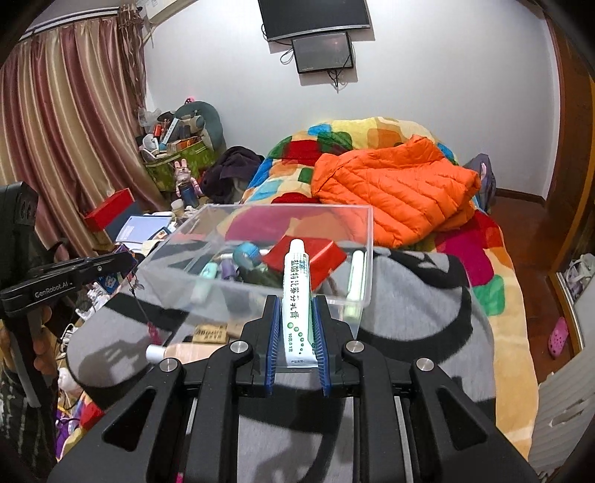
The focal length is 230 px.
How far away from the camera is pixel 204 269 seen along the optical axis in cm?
31.1

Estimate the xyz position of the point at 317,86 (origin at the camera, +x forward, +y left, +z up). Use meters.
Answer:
(1.375, -0.185, 1.175)

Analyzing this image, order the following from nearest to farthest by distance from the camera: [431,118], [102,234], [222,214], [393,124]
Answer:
[222,214]
[393,124]
[102,234]
[431,118]

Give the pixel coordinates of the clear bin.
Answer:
[260, 290]

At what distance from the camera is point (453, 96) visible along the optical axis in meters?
1.081

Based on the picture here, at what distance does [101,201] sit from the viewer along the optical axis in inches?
51.87

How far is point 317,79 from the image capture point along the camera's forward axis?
133.8cm

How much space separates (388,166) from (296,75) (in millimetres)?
1317

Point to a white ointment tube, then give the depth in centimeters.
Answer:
(296,297), 11.4 centimeters

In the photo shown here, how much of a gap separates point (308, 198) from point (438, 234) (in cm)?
37.1

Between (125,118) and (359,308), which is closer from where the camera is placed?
(359,308)

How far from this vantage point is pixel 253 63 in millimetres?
1335

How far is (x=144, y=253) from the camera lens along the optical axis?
74.2 cm

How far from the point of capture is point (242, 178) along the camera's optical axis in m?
1.002

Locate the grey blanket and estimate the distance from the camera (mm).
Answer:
(409,297), 234 mm

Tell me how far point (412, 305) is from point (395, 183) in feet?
1.204

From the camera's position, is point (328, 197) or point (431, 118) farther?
point (431, 118)

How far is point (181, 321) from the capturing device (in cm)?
25.6

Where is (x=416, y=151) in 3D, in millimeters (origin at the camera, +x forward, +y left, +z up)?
(555, -359, 277)

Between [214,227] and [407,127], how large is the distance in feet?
2.753
